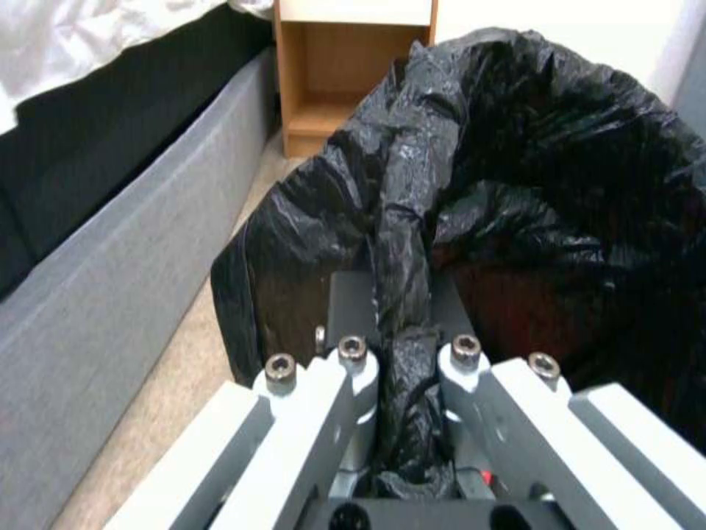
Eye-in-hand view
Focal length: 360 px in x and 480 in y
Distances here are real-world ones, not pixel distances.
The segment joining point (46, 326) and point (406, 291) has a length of 42.2cm.
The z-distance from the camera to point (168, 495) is 6.3cm.
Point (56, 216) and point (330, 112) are 80.5cm apart.
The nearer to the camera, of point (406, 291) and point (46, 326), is point (406, 291).
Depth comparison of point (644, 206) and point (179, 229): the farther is point (179, 229).
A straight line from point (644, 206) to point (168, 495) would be 22.4cm long.
